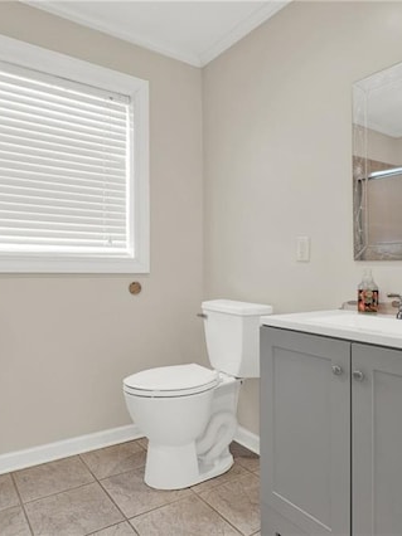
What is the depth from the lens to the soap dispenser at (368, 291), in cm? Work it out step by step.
Opposite edges: (368, 269), (368, 312)
Real size across the line of sight ~ 17.8 cm
Size in pixels = 312 - 269 = 43 px
Focal length ~ 410 px
Depth = focal length * real size / size in pixels = 410 * 17.8 / 43 = 169.7 cm
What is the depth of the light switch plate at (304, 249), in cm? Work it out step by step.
Opposite edges: (303, 236), (303, 262)
Real size across the line of sight ~ 12.9 cm
Size in pixels = 262 - 236 = 26 px
Depth = focal length * real size / size in pixels = 410 * 12.9 / 26 = 203.4 cm
